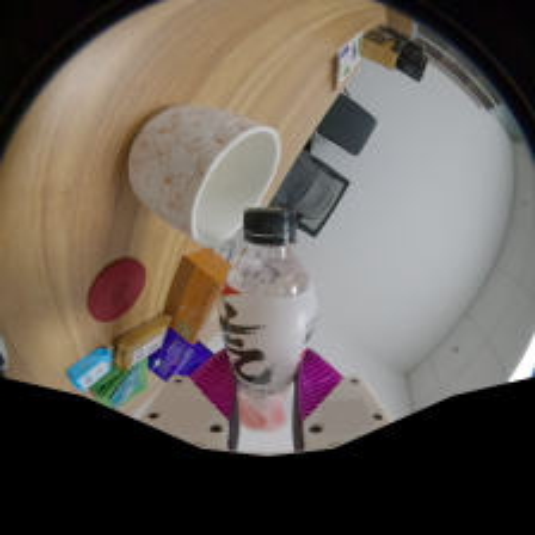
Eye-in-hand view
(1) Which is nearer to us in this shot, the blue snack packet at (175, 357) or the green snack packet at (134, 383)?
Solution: the green snack packet
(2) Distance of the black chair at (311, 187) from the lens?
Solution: 1037 mm
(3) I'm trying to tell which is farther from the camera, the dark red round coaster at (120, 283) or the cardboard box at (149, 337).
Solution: the cardboard box
